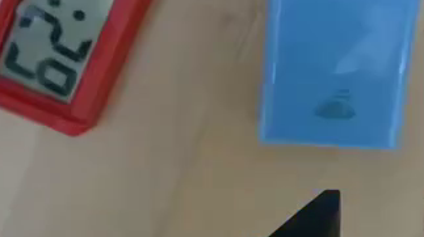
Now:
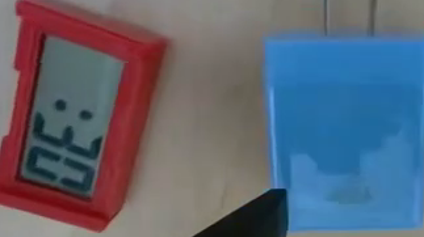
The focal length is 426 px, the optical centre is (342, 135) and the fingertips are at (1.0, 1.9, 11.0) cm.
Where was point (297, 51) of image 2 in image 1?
out of view
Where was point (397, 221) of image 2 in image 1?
[373, 142]
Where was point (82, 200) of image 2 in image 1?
[59, 104]
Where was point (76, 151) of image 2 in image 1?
[62, 51]
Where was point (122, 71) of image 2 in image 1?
out of view
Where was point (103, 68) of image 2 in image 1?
out of view
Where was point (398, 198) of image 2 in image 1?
[376, 119]
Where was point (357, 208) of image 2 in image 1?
[339, 125]
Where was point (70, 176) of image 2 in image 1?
[51, 76]
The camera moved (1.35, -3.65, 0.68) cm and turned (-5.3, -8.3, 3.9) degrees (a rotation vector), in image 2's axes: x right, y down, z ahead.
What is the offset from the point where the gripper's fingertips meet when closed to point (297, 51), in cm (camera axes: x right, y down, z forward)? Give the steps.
Same point in image 1: out of view, so can't triangulate
Depth by eye ≈ 10.6 cm
Right of the camera = (x − centre x) × depth / focal length = (297 − 342) × 10.6 / 426 = -1.1 cm
Down from the camera = (y − centre y) × depth / focal length = (51 − 135) × 10.6 / 426 = -2.1 cm
From the fingertips = (right, down, depth) − fingertips = (-1.1, -2.1, 10.6) − (1.0, 1.9, 11.0) = (-2.1, -4.0, -0.4) cm
Is that point where the fingertips would close? no
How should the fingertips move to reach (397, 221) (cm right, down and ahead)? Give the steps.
Same point in image 1: (373, 142)
Lens distortion: small
Corrected for the turn = (373, 142) rotated by (5.3, 8.3, -3.9) degrees = (435, 98)
Disparity in y = 98 − 221 = -123 px
Pixels from centre = 98 − 135 = -37 px
Depth = (focal length × move down − pixels from centre × move ahead) / disparity = (426 × (-3.65) − (-37) × 0.68) / (-123) = (-1554.9 − (-25.16)) / (-123) = -1529.74 / (-123) = 12.4 cm
Right of the camera = (x − centre x) × depth / focal length = (397 − 342) × 12.4 / 426 = 1.6 cm
Down from the camera = (y − centre y) × depth / focal length = (221 − 135) × 12.4 / 426 = 2.5 cm
From the fingertips = (right, down, depth) − fingertips = (1.6, 2.5, 12.4) − (1.0, 1.9, 11.0) = (0.6, 0.6, 1.4) cm
Is that point where the fingertips would close? maybe
